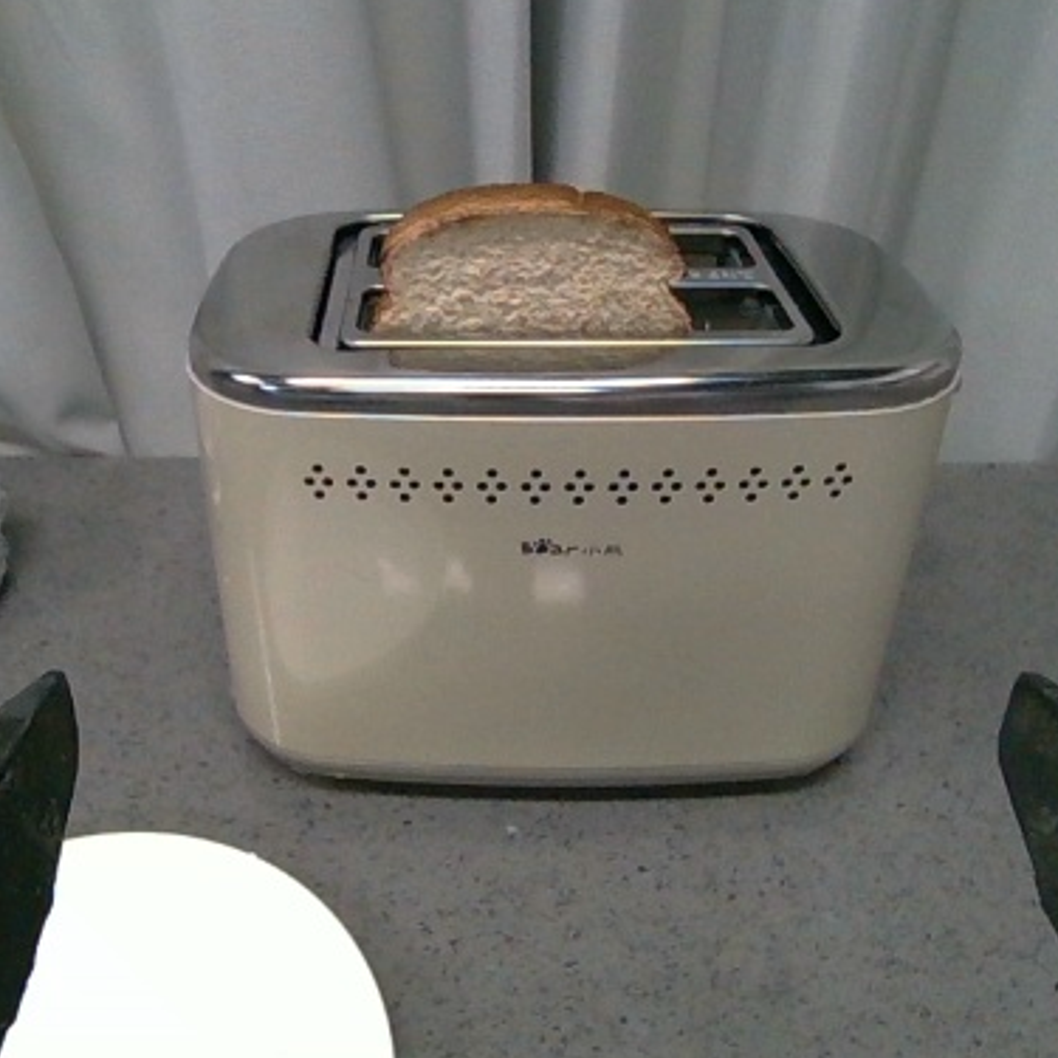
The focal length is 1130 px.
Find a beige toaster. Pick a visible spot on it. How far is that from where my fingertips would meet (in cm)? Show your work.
Where the fingertips would meet: pixel (513, 703), depth ≈ 10.0 cm
Beige toaster: pixel (568, 562), depth ≈ 36.4 cm
Ahead = object depth - fingertip depth = 36.4 - 10.0 = 26.4 cm
Right of the fingertips ≈ 3.9 cm
Down from the fingertips ≈ 1.4 cm
Distance = √(ahead² + right² + down²) = √(26.4² + 3.9² + 1.4²) = 26.7 cm
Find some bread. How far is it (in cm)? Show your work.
Position in the image: (534, 263)
Edge pixels: (382, 262), (684, 262)
Apparent span = 684 - 382 = 302 px
Real span ≈ 9.5 cm
Distance = focal length · real span / apparent span = 1130 · 9.5 / 302 = 35.5 cm
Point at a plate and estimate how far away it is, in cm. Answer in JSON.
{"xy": [201, 988], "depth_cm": 36.1}
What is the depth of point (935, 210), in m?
0.61
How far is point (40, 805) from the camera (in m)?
0.09
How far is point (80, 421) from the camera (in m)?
0.64
